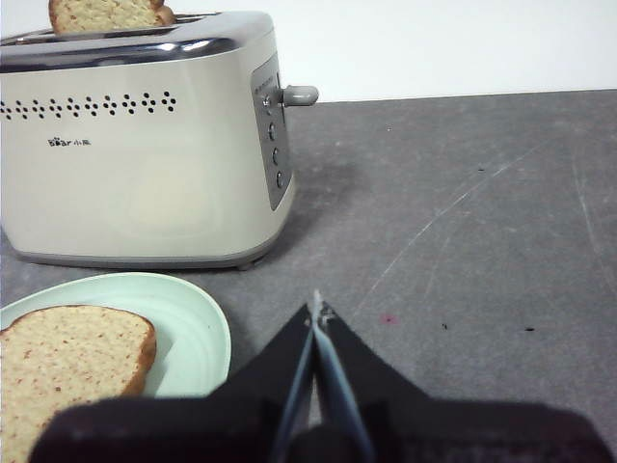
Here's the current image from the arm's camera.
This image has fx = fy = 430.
distance camera the plate seen at column 198, row 333
I need it in inches.

Depth: 11.6 inches.

If I drew a straight line from the plate seen at column 198, row 333 to the toaster lever seen at column 299, row 94, how long would it be (inches)?

8.1 inches

Can you tell how much farther the camera is from the surface at column 575, row 378 than from the surface at column 266, row 378 (inches)?

6.5 inches.

More than 10 inches between the camera and the surface at column 346, row 250?

yes

